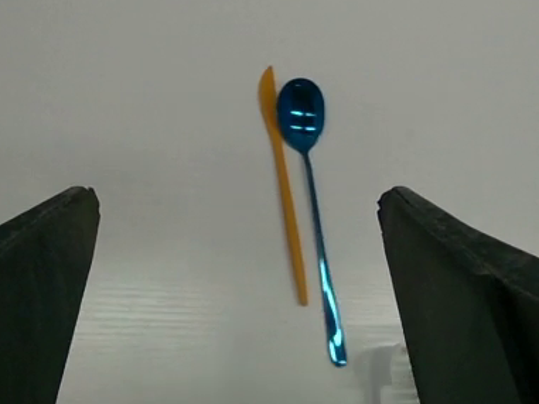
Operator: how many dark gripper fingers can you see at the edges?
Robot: There are two dark gripper fingers in view.
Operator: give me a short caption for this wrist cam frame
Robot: An orange knife and a shiny blue spoon lie side by side on a pale surface.
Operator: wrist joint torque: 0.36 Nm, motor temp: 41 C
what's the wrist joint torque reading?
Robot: 0.36 Nm
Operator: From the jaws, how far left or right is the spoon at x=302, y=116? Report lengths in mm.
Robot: 38mm right
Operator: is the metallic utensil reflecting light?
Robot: Yes, it has bright highlights.
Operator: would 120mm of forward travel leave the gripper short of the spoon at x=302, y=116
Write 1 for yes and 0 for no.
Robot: 1
